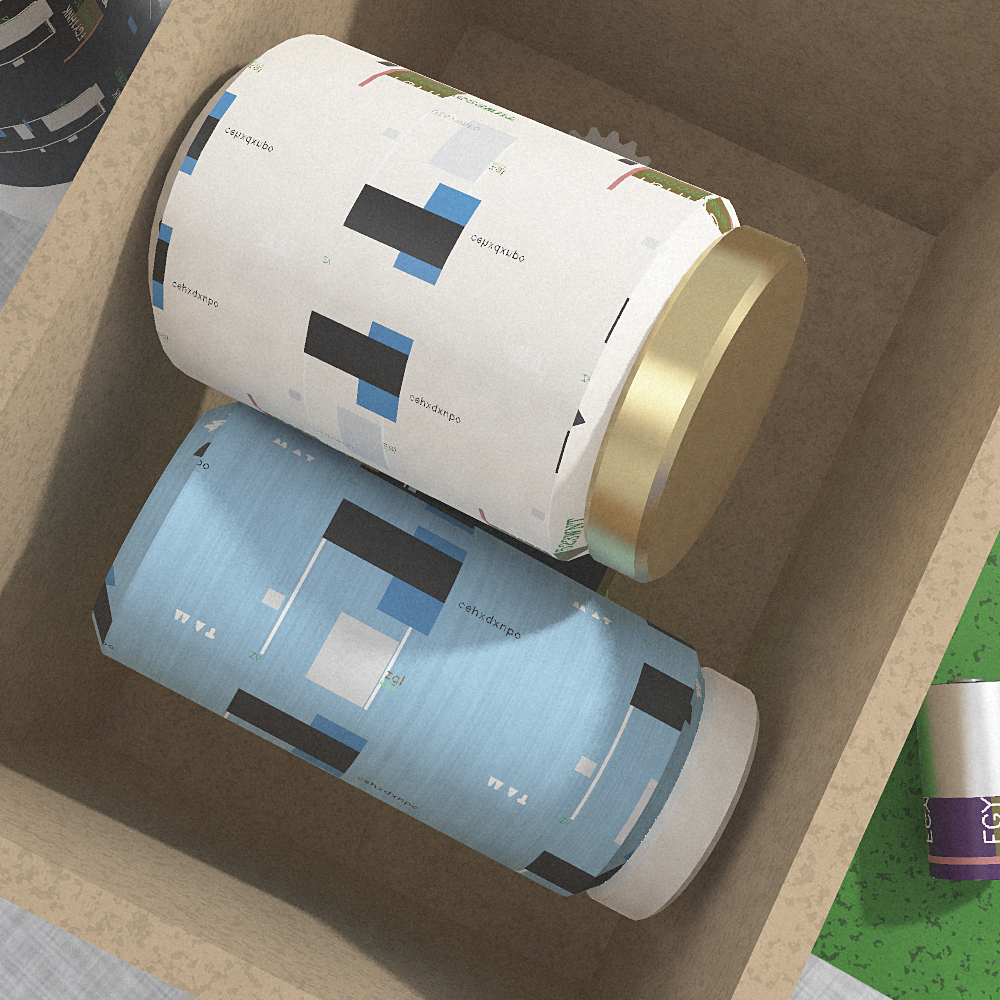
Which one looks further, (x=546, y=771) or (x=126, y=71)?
(x=126, y=71)

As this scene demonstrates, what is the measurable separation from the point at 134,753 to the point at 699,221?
0.295 metres

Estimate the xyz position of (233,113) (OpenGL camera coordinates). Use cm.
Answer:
(-5.6, 8.1, -33.3)

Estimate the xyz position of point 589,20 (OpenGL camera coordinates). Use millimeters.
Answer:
(29, 156, -517)

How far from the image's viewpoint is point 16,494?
1.144 feet

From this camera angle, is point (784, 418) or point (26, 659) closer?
point (26, 659)

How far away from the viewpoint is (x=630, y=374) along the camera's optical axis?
0.307 metres

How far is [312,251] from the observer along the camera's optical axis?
0.323m

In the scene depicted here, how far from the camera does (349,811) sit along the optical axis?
20.50 inches

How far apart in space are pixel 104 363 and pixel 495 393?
10.4cm

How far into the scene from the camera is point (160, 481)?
0.350 m

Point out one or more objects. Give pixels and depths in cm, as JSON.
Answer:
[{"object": "battery", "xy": [961, 778], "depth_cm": 49.5}]

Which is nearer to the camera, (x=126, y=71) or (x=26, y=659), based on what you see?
(x=26, y=659)

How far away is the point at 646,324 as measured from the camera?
12.08 inches

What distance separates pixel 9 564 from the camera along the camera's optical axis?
0.365 meters

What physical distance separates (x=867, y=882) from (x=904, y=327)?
18.2 centimetres

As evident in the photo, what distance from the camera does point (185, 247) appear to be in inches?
13.16

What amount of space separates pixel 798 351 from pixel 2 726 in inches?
11.31
